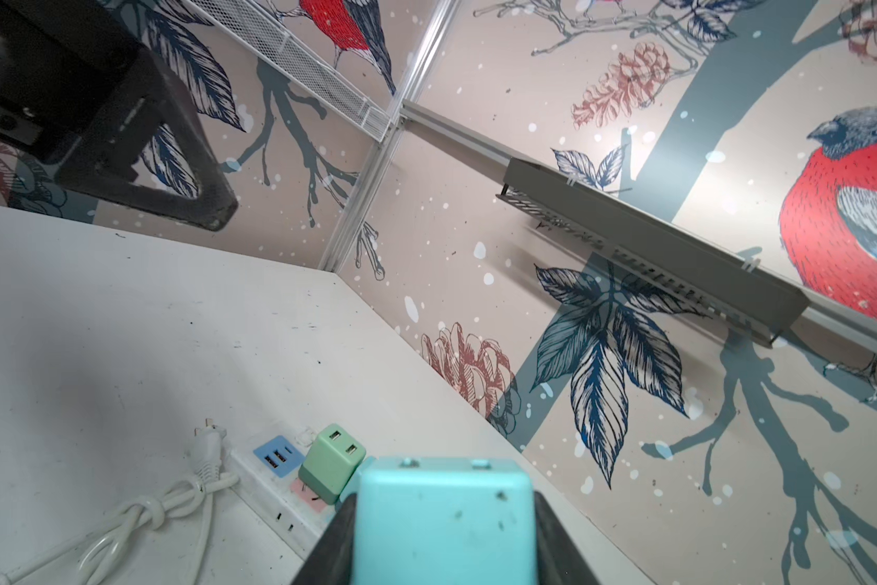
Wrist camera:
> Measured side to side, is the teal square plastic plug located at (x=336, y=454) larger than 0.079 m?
no
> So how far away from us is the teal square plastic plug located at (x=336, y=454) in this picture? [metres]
0.287 m.
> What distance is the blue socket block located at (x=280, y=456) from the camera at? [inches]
12.3 in or so.
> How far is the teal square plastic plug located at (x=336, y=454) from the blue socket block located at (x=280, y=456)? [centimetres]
I get 6.4 cm.
